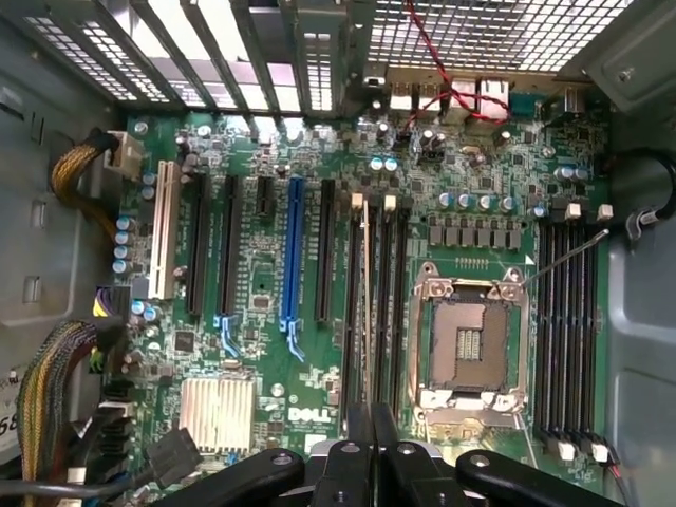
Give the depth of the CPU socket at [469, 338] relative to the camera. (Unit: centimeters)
About 26.7cm.
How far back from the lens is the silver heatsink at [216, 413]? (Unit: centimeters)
About 25.7cm.
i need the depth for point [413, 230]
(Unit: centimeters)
About 27.2cm.
